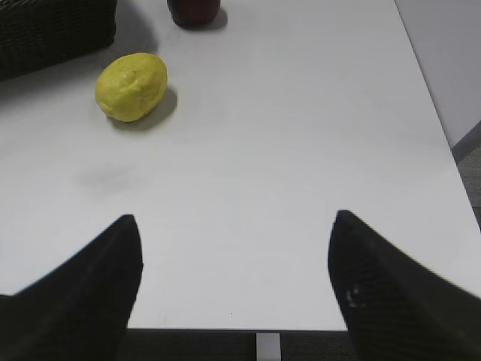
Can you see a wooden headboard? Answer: no
